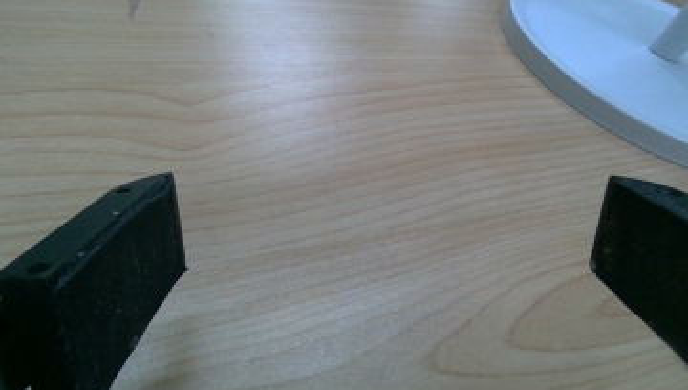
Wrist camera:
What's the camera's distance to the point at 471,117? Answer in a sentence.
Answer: The z-distance from the camera to the point at 471,117 is 0.194 m.
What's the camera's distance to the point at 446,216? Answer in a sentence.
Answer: The z-distance from the camera to the point at 446,216 is 0.152 m.
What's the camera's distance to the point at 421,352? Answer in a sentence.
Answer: The z-distance from the camera to the point at 421,352 is 0.117 m.
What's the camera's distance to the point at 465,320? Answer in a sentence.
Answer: The z-distance from the camera to the point at 465,320 is 0.126 m.
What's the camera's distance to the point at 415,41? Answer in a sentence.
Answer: The z-distance from the camera to the point at 415,41 is 0.230 m.
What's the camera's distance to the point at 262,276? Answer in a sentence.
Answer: The z-distance from the camera to the point at 262,276 is 0.123 m.
